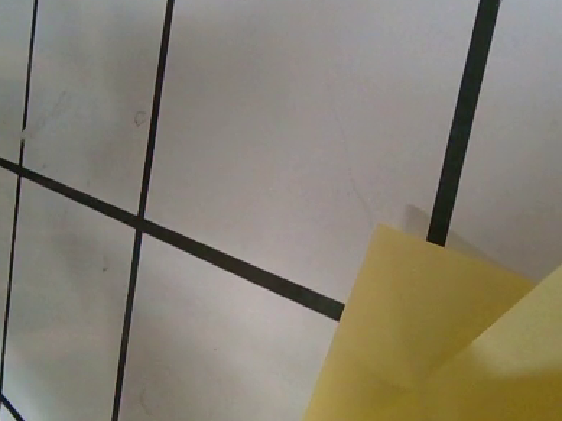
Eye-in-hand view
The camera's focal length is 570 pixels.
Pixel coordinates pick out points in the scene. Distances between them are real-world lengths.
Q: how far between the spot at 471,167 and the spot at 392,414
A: It's about 4.6 cm.
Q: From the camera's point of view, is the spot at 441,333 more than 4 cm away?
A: yes
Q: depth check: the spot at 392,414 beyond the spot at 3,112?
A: no
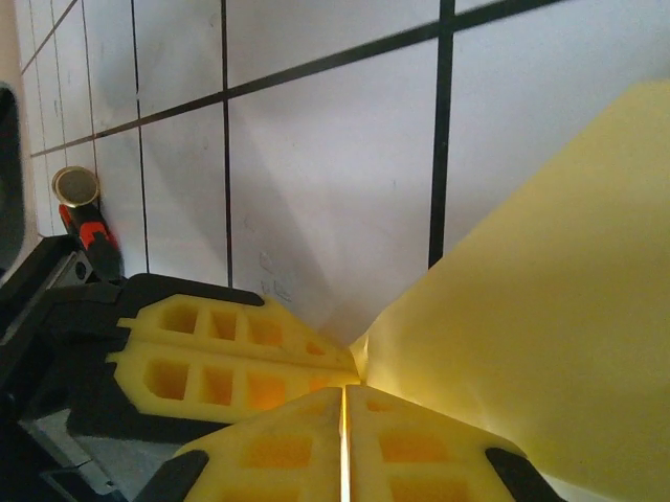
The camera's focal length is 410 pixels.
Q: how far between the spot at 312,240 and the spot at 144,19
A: It's about 17.1 cm.
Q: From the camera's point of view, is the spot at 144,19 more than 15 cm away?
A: yes
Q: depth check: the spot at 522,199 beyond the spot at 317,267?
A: no
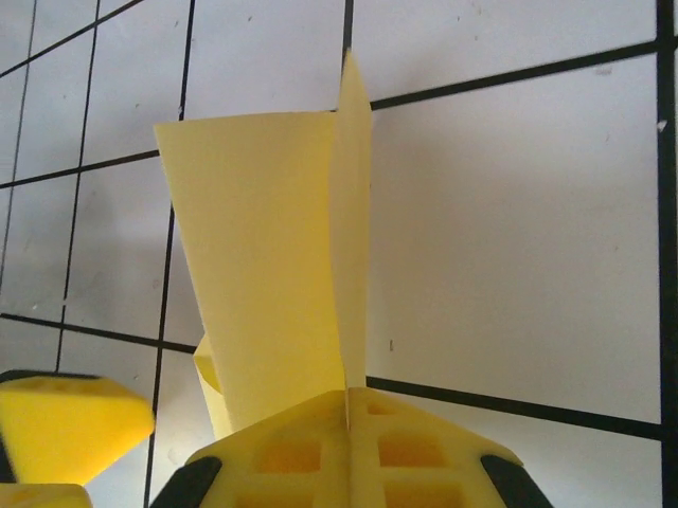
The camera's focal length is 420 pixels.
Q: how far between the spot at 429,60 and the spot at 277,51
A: It's about 7.5 cm.
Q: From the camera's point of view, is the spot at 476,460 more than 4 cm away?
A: yes
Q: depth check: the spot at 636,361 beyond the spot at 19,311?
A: no
